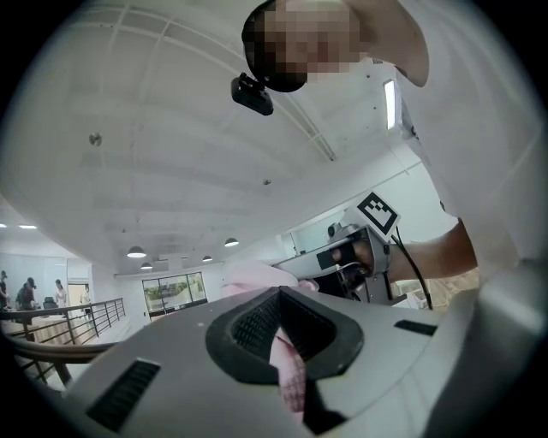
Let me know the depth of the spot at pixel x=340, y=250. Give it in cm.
Roughly 17.0 cm.
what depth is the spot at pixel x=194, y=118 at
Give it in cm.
Roughly 143.8 cm.
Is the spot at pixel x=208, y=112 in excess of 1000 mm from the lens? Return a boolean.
True
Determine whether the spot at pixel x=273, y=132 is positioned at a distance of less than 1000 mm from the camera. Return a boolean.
False
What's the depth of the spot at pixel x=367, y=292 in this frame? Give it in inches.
Roughly 5.7 in.
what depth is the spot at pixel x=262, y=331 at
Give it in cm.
Roughly 7.4 cm.
